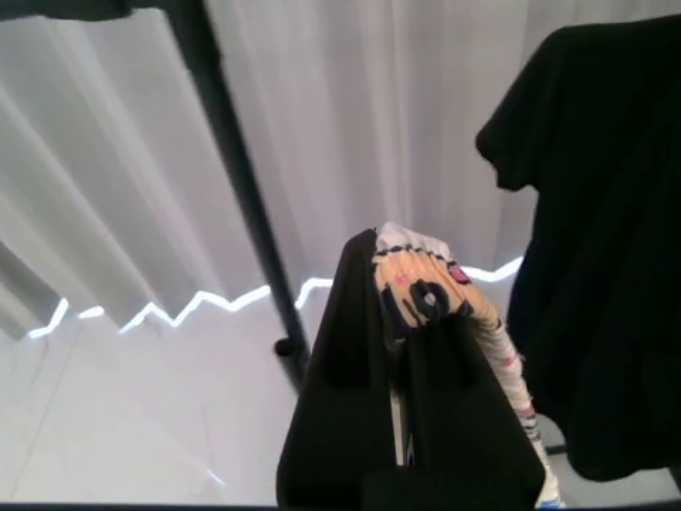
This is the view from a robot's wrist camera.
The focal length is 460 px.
dist the point at (283, 192) to the point at (470, 180) (m):
0.5
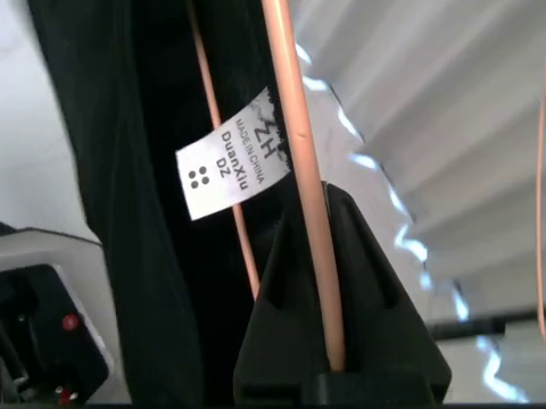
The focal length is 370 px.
dist the point at (411, 185) to the point at (49, 299) (m):
1.2
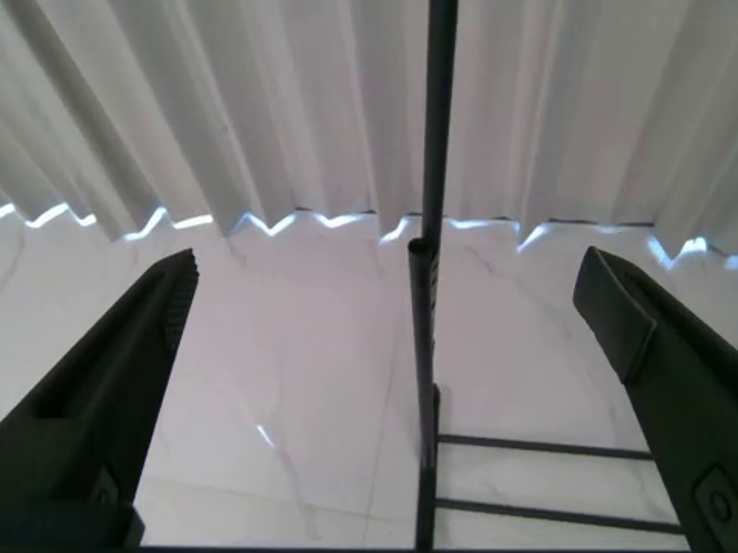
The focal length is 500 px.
dist the point at (617, 135) to the point at (554, 291) (m):
0.4
